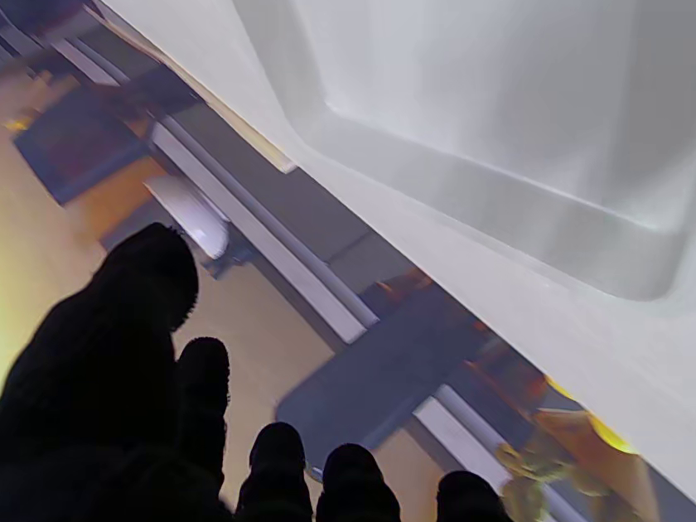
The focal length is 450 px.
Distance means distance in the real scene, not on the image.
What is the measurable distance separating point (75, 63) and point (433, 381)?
26.32 inches

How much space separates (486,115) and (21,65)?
72.7cm

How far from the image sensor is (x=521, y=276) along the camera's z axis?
0.36m

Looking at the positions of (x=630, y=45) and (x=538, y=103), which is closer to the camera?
(x=630, y=45)

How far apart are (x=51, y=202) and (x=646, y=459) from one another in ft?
2.24

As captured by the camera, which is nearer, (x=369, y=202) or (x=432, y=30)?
(x=432, y=30)

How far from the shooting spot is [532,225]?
0.28 metres

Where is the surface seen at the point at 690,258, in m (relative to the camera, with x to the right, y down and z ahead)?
(0.129, -0.001, 0.197)

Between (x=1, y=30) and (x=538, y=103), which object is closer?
(x=538, y=103)

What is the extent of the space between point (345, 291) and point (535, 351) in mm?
182

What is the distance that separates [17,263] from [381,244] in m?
0.43

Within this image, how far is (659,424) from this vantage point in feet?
1.25

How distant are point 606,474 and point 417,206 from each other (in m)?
0.29

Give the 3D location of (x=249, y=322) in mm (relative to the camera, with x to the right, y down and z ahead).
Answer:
(-101, 63, 453)

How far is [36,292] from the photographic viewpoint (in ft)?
1.55

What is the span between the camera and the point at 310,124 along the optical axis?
38.8 centimetres

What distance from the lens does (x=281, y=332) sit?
450 millimetres

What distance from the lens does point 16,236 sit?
50.6cm

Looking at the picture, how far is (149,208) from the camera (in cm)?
51.5

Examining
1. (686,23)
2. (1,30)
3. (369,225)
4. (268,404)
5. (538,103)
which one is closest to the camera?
(686,23)

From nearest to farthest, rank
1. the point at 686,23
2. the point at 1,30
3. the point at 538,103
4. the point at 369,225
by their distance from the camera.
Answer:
the point at 686,23
the point at 538,103
the point at 369,225
the point at 1,30

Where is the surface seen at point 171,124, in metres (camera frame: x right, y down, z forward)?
(-0.234, -0.181, 0.571)

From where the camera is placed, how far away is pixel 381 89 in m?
0.33
